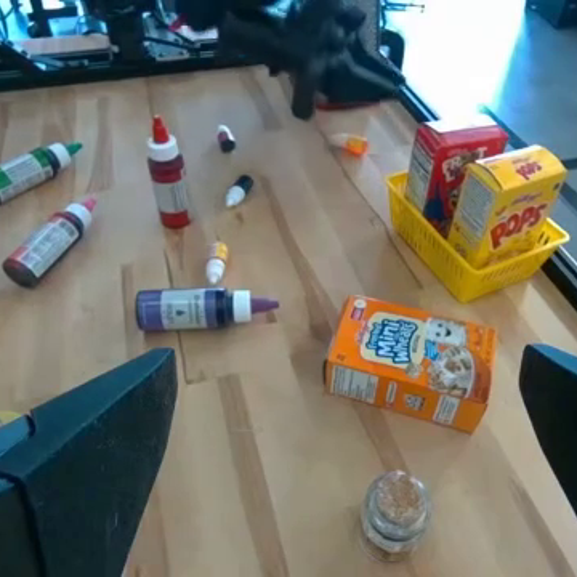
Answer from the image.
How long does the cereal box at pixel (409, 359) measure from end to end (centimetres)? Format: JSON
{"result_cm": 11.9}

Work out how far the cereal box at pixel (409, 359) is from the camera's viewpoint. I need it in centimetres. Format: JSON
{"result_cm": 39.0}

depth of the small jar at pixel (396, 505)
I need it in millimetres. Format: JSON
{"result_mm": 302}

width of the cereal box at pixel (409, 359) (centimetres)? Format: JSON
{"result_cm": 8.0}

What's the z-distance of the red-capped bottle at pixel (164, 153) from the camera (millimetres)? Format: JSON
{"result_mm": 489}

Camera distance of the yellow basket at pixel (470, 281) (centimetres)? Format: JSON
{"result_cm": 45.9}

